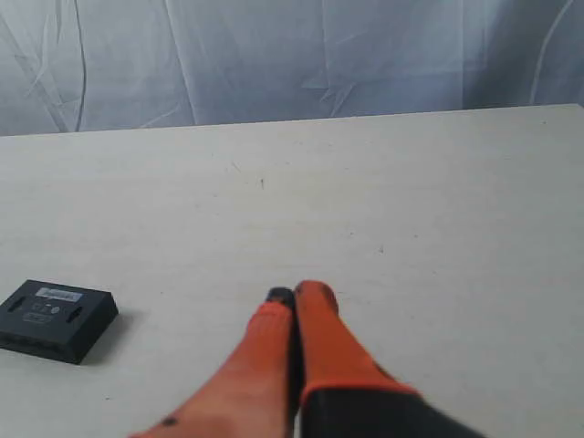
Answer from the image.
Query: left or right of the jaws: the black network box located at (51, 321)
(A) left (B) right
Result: (A)
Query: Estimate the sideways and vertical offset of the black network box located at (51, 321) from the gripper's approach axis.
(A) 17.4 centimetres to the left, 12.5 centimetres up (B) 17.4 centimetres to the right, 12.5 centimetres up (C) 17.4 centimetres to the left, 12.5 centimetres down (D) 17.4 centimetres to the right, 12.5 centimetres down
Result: (C)
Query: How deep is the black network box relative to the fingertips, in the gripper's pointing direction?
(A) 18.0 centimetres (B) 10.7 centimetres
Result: (A)
